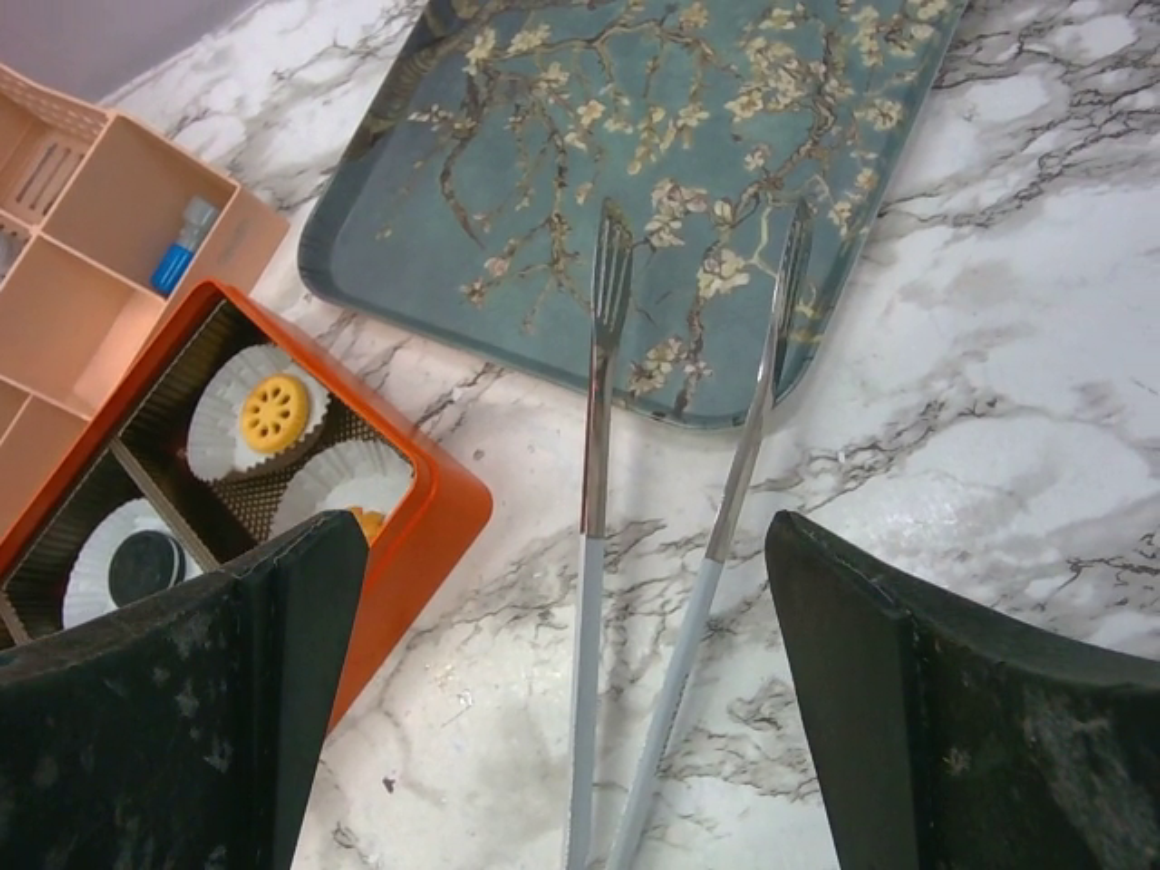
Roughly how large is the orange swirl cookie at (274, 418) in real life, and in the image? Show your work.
Physical span ≈ 4.4 cm
Edges: (274, 376), (274, 452)
Span in the image = 452 - 376 = 76 px
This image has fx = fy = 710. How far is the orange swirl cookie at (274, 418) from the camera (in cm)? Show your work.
Distance = focal length * physical span / span in the image = 710 * 4.4 / 76 = 41.1 cm
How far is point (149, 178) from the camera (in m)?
0.429
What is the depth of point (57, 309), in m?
0.419
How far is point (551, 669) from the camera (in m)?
0.309
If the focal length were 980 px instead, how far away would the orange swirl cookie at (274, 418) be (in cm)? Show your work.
Distance = focal length * physical span / span in the image = 980 * 4.4 / 76 = 56.7 cm
